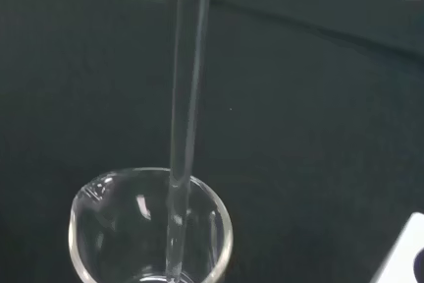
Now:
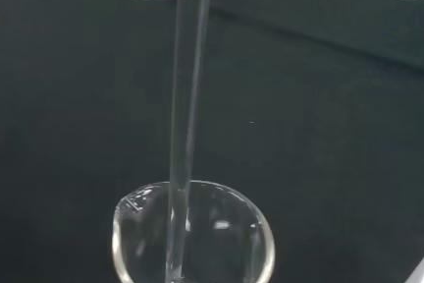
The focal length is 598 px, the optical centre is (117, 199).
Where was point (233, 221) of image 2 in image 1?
[192, 209]
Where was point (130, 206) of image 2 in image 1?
[90, 196]
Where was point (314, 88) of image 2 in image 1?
[295, 74]
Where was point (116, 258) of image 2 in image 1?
[72, 250]
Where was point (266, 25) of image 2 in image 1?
[248, 10]
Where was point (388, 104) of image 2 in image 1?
[369, 89]
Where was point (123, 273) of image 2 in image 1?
[78, 265]
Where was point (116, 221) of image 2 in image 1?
[73, 212]
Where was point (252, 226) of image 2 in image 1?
[212, 213]
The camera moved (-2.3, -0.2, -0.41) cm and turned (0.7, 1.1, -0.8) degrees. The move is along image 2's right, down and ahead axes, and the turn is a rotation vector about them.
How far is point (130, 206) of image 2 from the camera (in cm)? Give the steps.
In image 1: (90, 196)
Lens distortion: small
Corrected for the turn = (90, 196) rotated by (-0.7, -1.1, 0.8) degrees = (78, 203)
Disparity in x = 78 - 130 = -52 px
Pixels from centre = 78 - 117 = -39 px
Depth = (focal length * move right - pixels from centre * move ahead) / disparity = (598 * (-2.3) - (-39) * (-0.41)) / (-52) = (-1375.4 - 15.99) / (-52) = -1391.39 / (-52) = 26.8 cm
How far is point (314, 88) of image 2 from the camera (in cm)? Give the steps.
In image 1: (295, 74)
Lens distortion: small
Corrected for the turn = (295, 74) rotated by (-0.7, -1.1, 0.8) degrees = (284, 85)
Disparity in x = 284 - 314 = -30 px
Pixels from centre = 284 - 117 = 167 px
Depth = (focal length * move right - pixels from centre * move ahead) / disparity = (598 * (-2.3) - 167 * (-0.41)) / (-30) = (-1375.4 - (-68.47)) / (-30) = -1306.93 / (-30) = 43.6 cm
